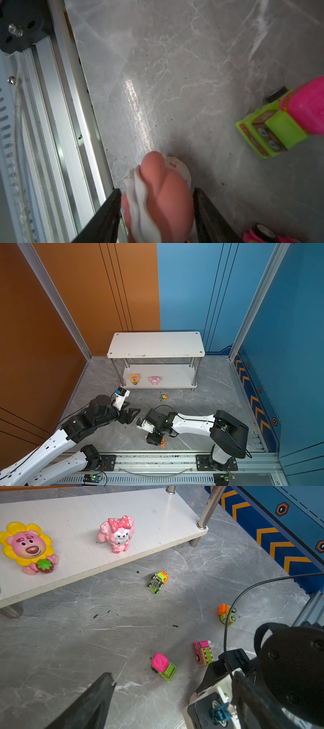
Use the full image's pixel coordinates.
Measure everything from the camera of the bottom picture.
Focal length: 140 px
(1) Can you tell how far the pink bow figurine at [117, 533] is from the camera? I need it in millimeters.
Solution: 257 millimetres
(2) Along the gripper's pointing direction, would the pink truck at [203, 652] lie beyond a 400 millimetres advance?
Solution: no
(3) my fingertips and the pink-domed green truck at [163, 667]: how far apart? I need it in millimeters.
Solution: 176 millimetres
